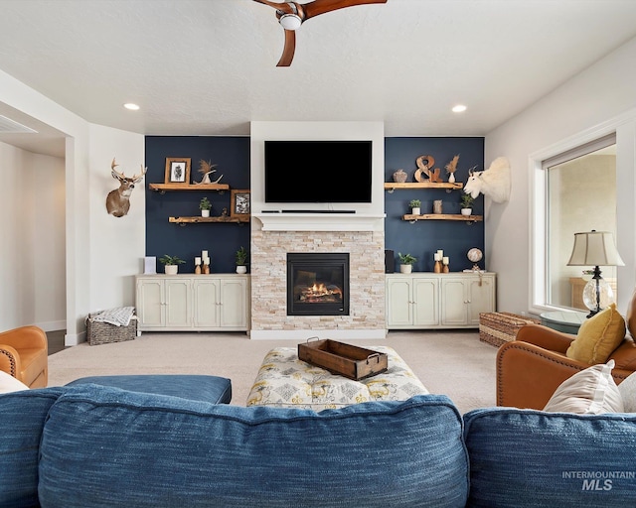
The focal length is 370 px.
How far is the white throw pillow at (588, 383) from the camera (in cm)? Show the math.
Endpoints: (542, 410), (623, 410)
Real span: about 19.2 cm
Span in the image = 623 - 542 = 81 px
Distance = focal length * real span / span in the image = 370 * 19.2 / 81 = 87.7 cm
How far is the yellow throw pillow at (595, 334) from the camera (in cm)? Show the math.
Endpoints: (616, 305), (572, 360)
Real span: about 33.7 cm
Span in the image = sqrt((616 - 572)^2 + (360 - 305)^2) = 70 px
Distance = focal length * real span / span in the image = 370 * 33.7 / 70 = 178.1 cm
